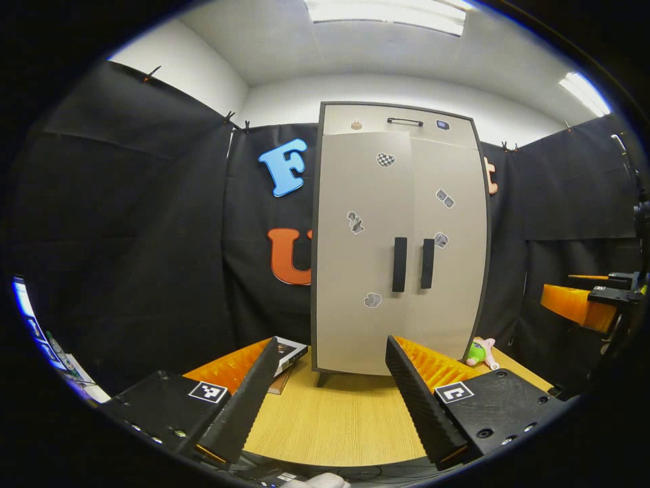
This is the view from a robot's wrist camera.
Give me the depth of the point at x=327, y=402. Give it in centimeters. 49.2 centimeters.
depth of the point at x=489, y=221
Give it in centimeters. I'd estimate 47.1 centimeters.
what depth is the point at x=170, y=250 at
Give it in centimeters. Looks like 69.1 centimeters.
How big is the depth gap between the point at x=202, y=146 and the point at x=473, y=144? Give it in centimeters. 29.8 centimeters, approximately.
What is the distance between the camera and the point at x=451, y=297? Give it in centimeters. About 49.2 centimeters.
